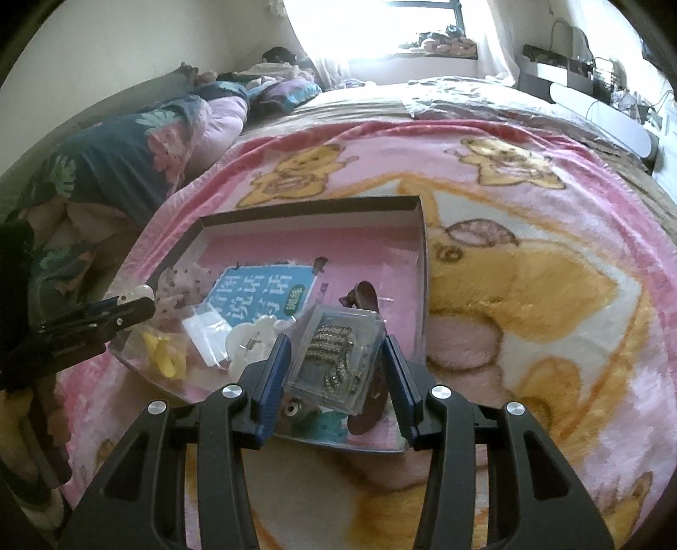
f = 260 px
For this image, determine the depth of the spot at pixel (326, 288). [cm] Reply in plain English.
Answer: 23.2 cm from the camera.
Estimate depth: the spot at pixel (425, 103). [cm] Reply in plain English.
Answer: Maybe 64.9 cm.
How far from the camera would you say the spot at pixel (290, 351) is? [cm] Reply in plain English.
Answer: 11.0 cm, roughly.
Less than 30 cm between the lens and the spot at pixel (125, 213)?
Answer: No.
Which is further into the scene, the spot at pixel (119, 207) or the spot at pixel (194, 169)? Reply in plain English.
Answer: The spot at pixel (194, 169), by depth.
